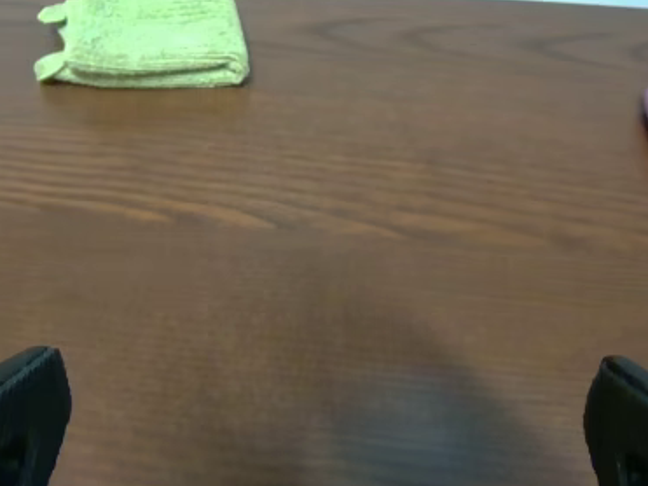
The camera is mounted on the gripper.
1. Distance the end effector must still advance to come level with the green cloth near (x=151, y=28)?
370 mm
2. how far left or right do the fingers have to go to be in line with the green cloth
left 132 mm
